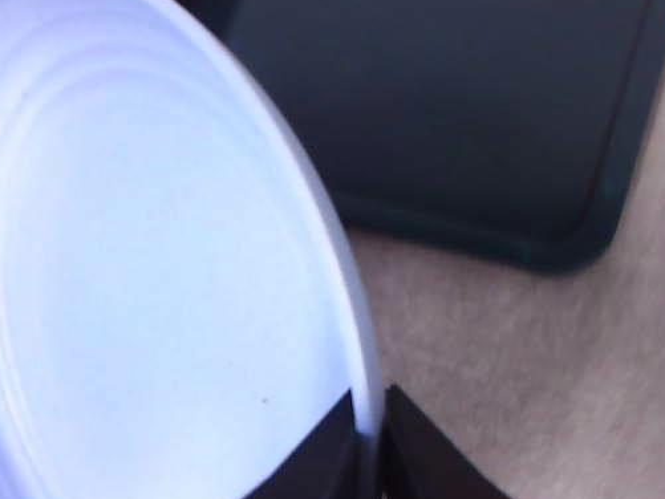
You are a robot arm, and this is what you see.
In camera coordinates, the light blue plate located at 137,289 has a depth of 17.3 cm.
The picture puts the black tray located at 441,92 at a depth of 27.6 cm.
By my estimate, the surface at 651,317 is 22.2 cm from the camera.
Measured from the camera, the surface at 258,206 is 13.9 cm away.
